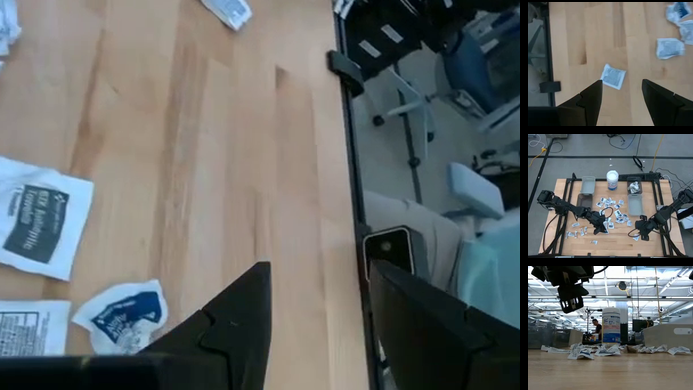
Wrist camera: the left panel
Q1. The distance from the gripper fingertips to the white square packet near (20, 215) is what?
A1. Roughly 14.2 centimeters

